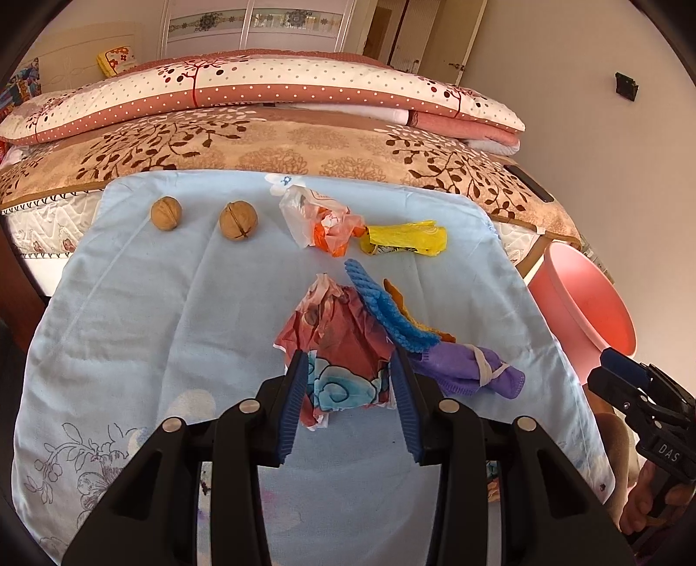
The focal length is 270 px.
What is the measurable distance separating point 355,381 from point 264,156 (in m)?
0.35

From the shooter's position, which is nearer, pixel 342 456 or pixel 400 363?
pixel 400 363

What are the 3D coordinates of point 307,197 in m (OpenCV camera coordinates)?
(-0.036, -0.078, 0.223)

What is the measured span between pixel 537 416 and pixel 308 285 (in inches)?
8.92

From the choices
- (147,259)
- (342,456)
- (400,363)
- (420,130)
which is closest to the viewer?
(400,363)

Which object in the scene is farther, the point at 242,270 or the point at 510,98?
the point at 510,98

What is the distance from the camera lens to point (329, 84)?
443 mm

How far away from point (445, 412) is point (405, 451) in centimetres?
9.2

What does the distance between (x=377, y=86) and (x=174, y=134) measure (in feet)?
1.38

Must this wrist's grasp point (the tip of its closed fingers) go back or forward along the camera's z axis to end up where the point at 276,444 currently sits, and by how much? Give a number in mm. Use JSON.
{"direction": "back", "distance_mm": 65}

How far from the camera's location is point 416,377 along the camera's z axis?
95mm

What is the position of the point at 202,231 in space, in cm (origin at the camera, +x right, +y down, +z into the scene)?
(-13.9, -5.3, 22.5)

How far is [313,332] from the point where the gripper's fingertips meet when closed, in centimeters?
2.6

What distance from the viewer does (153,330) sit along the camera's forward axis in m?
0.15

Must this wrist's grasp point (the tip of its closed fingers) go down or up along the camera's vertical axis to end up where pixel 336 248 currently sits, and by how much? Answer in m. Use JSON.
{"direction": "up", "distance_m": 0.065}

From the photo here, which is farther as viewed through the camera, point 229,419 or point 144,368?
point 144,368

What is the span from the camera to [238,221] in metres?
0.21

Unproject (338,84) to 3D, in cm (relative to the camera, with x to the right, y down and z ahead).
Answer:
(-2.2, -42.5, 44.5)

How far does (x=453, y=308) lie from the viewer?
0.23 meters

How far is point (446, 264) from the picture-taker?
271 mm

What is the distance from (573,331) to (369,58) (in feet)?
5.44

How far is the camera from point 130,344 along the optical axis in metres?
0.14

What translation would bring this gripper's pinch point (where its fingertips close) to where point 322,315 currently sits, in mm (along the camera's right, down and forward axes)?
(-14, -19, 16)

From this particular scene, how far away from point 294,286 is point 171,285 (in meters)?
0.10

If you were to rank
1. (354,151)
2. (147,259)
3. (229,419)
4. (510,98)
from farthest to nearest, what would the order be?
(510,98), (354,151), (147,259), (229,419)

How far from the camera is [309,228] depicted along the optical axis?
0.23 m

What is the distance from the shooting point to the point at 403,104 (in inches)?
19.62
